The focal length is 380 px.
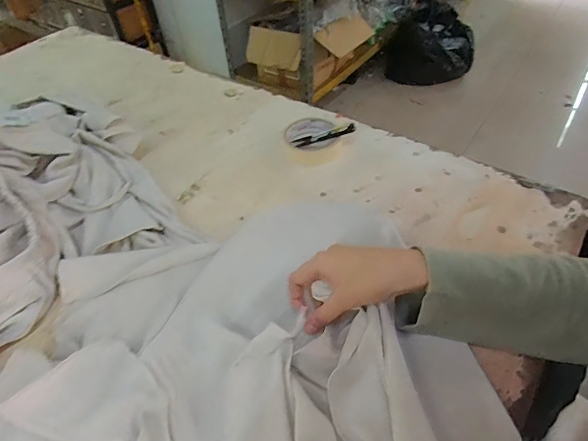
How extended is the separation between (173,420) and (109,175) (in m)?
0.338

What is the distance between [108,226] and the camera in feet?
1.550

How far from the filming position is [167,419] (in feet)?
1.081

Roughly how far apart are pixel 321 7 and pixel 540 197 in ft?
4.690

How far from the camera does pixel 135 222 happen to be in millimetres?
470

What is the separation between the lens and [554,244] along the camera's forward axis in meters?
0.435

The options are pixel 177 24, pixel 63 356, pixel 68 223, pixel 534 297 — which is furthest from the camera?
pixel 177 24

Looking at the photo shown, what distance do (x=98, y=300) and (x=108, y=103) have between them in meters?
0.446

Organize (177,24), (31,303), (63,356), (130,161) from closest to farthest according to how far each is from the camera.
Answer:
(63,356) → (31,303) → (130,161) → (177,24)

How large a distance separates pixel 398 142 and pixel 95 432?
1.678 ft

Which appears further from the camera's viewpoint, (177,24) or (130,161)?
(177,24)

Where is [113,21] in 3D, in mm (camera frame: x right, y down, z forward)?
(-915, -1011, 1911)

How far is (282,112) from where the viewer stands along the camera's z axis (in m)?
0.638

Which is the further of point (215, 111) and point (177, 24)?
point (177, 24)

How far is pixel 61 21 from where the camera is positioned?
221.2cm

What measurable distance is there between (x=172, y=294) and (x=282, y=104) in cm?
38.5

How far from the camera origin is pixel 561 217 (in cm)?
45.9

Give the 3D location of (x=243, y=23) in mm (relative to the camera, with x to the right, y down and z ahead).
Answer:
(-217, -848, 1619)

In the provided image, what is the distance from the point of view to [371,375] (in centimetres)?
33.0

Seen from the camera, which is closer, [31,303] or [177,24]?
[31,303]

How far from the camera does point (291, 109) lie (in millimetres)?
644

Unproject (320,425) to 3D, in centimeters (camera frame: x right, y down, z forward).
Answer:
(2.2, 17.2, 31.7)

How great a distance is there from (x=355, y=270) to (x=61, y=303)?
332 millimetres
